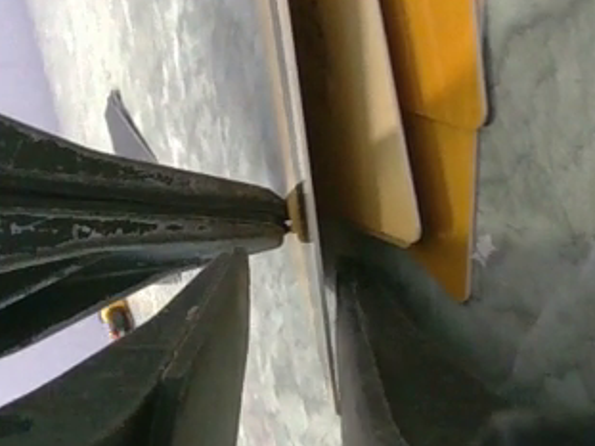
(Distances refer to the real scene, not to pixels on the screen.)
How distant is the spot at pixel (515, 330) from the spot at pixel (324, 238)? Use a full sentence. The actual distance between the spot at pixel (324, 238) and the spot at pixel (515, 330) is close to 0.061 m.
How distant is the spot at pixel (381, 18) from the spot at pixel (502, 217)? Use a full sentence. The actual distance between the spot at pixel (502, 217) and the spot at pixel (381, 18) is close to 0.032 m.
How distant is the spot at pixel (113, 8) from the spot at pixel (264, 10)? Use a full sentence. The actual distance between the spot at pixel (264, 10) and the spot at pixel (113, 8) is close to 0.190 m.
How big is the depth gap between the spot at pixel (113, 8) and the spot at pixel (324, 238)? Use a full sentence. Behind the spot at pixel (324, 238), at a greater camera distance, sits the spot at pixel (113, 8), by 0.170 m.
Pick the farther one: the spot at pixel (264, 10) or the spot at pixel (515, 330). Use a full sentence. Comparing how far the spot at pixel (264, 10) and the spot at pixel (515, 330) are from the camera, the farther is the spot at pixel (264, 10).
